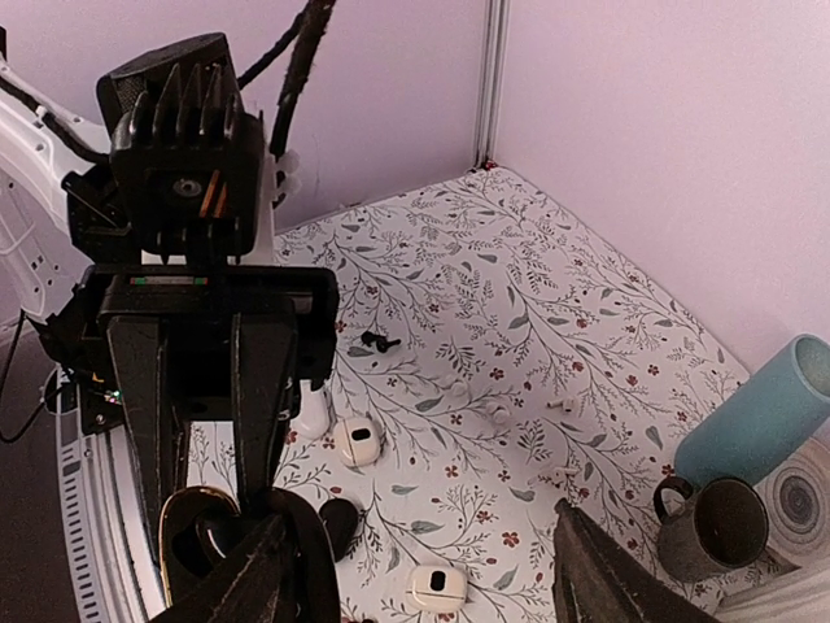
**Is the blue cup out of reach for the gripper fingertips if they can only go 60 centimetres in a straight line? True or false?**
False

**Horizontally, is the dark mug on the left of the gripper? True or false?**
False

**Using the dark mug as the anchor, which vertical direction in the image is the blue cup? Answer up or down.**
Up

